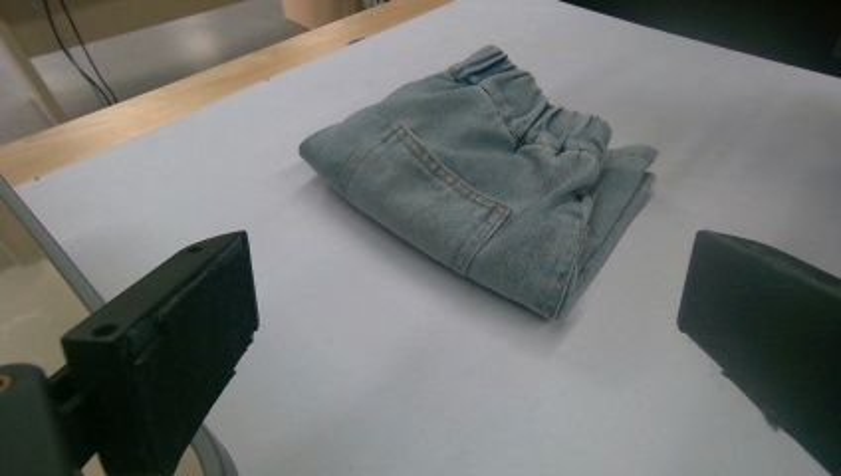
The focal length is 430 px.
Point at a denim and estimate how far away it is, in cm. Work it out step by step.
Location: (480, 169)
Endpoints: (382, 100), (612, 249)
Size in the image = √((612 − 382)² + (249 − 100)²) = 274 px
True size ≈ 17.9 cm
Distance from the camera = focal length × true size ÷ size in the image = 430 × 17.9 ÷ 274 = 28.1 cm
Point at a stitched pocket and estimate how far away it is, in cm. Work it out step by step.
Location: (397, 183)
Endpoints: (395, 232), (444, 167)
Size in the image = √((444 − 395)² + (232 − 167)²) = 81 px
True size ≈ 4.8 cm
Distance from the camera = focal length × true size ÷ size in the image = 430 × 4.8 ÷ 81 = 25.5 cm
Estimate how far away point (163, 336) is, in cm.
6.1
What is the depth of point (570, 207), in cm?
23.9
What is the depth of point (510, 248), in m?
0.229
